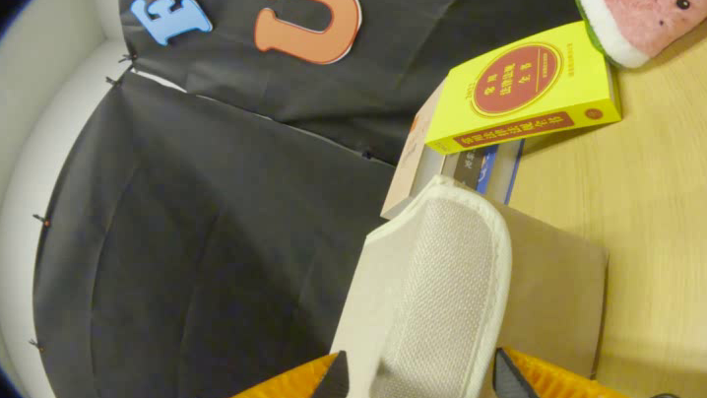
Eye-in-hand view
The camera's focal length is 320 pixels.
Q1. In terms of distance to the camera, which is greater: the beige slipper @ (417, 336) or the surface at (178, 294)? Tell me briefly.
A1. The surface at (178, 294) sits farther back.

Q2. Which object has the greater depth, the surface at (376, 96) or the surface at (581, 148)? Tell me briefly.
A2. I think the surface at (376, 96).

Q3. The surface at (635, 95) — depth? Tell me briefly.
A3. Roughly 21.0cm.

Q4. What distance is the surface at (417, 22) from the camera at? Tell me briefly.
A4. The surface at (417, 22) sits about 58.2cm away.

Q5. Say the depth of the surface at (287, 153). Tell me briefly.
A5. Looks like 104.3cm.

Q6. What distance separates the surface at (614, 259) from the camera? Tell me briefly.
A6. I'd say 18.7cm.

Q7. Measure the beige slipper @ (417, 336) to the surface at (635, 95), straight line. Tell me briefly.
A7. Best guess: 33.5cm.

